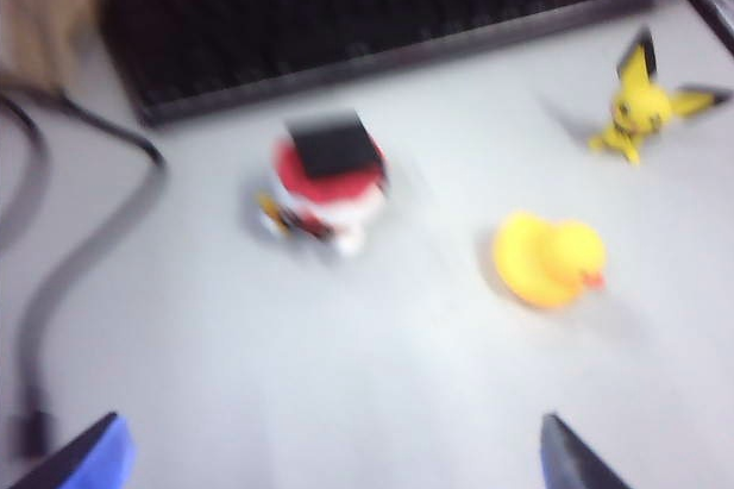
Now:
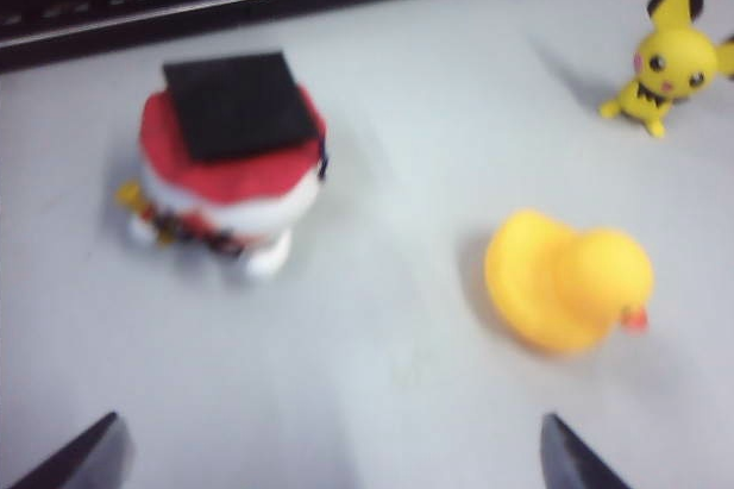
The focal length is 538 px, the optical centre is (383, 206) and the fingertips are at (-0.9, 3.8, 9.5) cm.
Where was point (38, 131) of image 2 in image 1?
[197, 166]
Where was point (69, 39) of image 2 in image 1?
[212, 105]
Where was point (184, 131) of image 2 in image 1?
[301, 160]
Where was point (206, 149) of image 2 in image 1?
[313, 169]
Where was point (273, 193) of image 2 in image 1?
[351, 197]
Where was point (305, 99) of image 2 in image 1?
[371, 140]
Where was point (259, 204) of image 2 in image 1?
[343, 203]
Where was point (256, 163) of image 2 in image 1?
[342, 179]
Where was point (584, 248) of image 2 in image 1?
[557, 234]
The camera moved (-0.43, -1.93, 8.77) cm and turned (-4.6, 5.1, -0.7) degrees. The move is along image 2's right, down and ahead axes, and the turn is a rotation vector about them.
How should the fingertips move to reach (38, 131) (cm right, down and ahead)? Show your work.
In image 1: (197, 166)
Lens distortion: small
Corrected for the turn = (197, 166) rotated by (4.6, -5.1, 0.7) degrees = (140, 117)
Disparity in x = 140 - 38 = 102 px
Pixels from centre = 140 - 383 = -243 px
Depth = (focal length * move right - pixels from centre * move ahead) / disparity = (538 * (-0.43) - (-243) * 8.77) / 102 = (-231.34 - (-2131.11)) / 102 = 1899.77 / 102 = 18.6 cm
Right of the camera = (x - centre x) * depth / focal length = (38 - 383) * 18.6 / 538 = -11.9 cm
Down from the camera = (y - centre y) * depth / focal length = (131 - 206) * 18.6 / 538 = -2.6 cm
Offset = (right, down, depth) - fingertips = (-11.9, -2.6, 18.6) - (-0.9, 3.8, 9.5) = (-11.0, -6.4, 9.1) cm
Between the fingers? no
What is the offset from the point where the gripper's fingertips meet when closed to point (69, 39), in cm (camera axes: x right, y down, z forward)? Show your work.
In image 1: (212, 105)
Lens distortion: small
Corrected for the turn = (212, 105) rotated by (4.6, -5.1, 0.7) degrees = (155, 53)
Disparity in x = 155 - 69 = 86 px
Pixels from centre = 155 - 383 = -228 px
Depth = (focal length * move right - pixels from centre * move ahead) / disparity = (538 * (-0.43) - (-228) * 8.77) / 86 = (-231.34 - (-1999.56)) / 86 = 1768.22 / 86 = 20.6 cm
Right of the camera: about -11.9 cm
Down from the camera: about -6.3 cm
Offset = (right, down, depth) - fingertips = (-11.9, -6.3, 20.6) - (-0.9, 3.8, 9.5) = (-11.0, -10.1, 11.1) cm
Between the fingers? no
